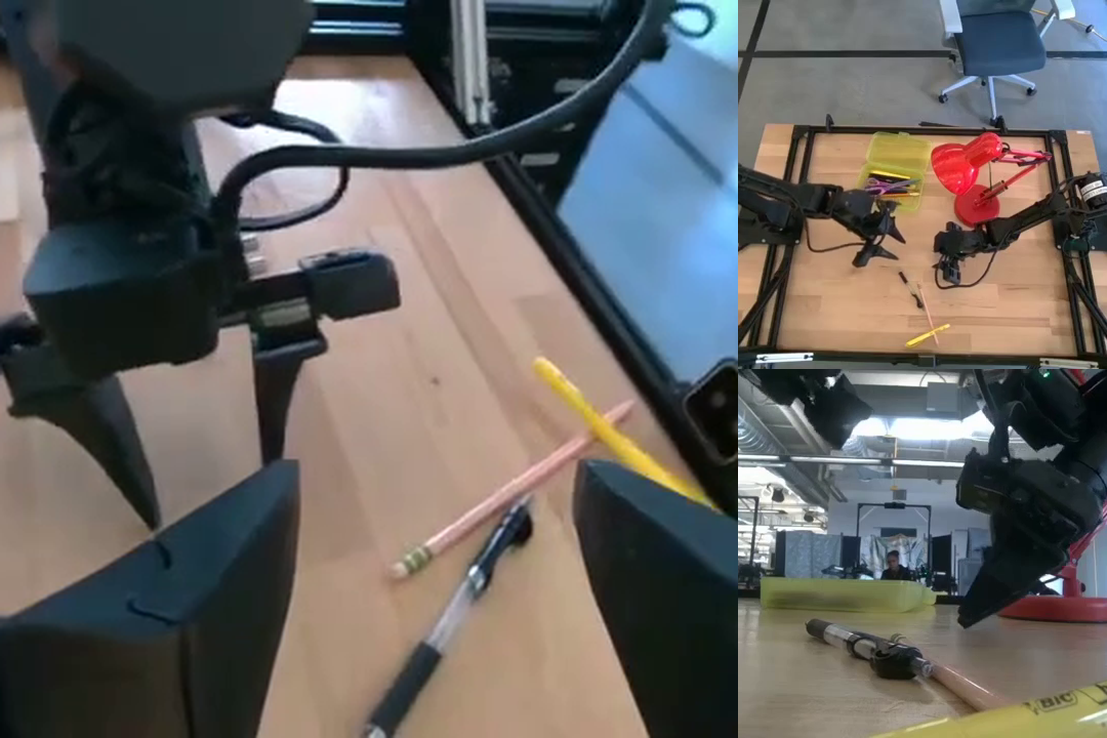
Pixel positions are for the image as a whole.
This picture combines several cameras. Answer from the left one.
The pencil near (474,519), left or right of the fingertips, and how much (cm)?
right 4.8
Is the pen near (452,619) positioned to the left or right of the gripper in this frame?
right
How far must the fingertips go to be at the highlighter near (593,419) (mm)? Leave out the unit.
284
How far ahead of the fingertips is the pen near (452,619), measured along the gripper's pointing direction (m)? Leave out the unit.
0.144
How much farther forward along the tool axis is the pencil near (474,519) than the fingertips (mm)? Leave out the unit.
189
